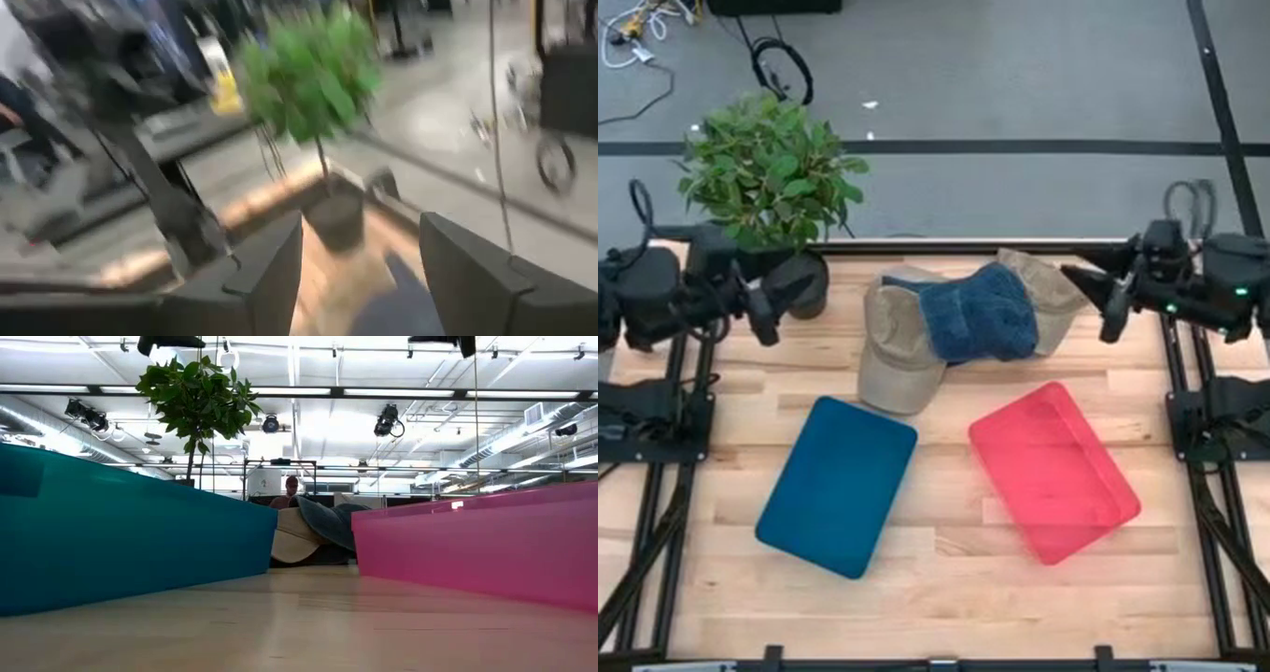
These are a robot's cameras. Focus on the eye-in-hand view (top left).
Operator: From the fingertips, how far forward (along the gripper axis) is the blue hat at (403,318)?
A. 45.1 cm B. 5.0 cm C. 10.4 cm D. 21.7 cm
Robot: D
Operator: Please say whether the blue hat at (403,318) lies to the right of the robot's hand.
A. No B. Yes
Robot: B
